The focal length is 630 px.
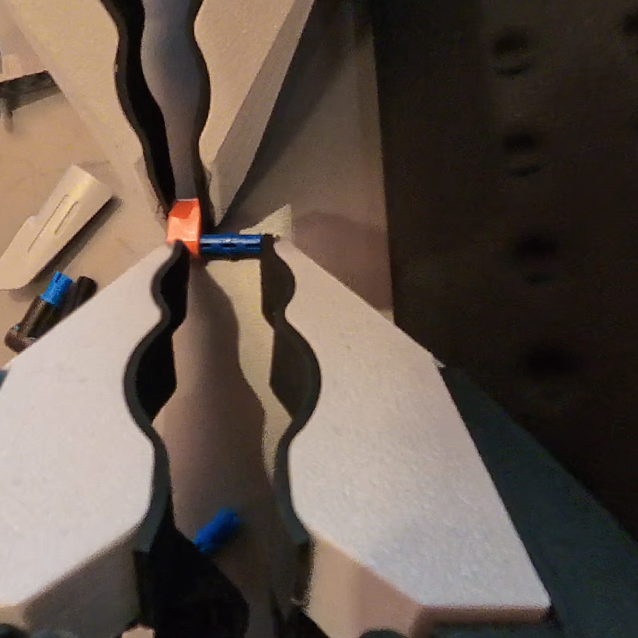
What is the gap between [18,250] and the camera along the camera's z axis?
6.05 inches

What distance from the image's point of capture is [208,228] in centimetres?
15.5

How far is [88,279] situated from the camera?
0.154m

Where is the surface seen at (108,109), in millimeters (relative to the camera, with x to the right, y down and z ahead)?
(-45, -44, 124)

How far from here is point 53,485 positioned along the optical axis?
72 millimetres

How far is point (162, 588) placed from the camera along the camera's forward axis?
0.461ft

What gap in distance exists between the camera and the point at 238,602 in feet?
0.457

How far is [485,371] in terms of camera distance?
125 millimetres

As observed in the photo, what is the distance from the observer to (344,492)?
0.076m

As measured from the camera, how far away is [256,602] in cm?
14.0
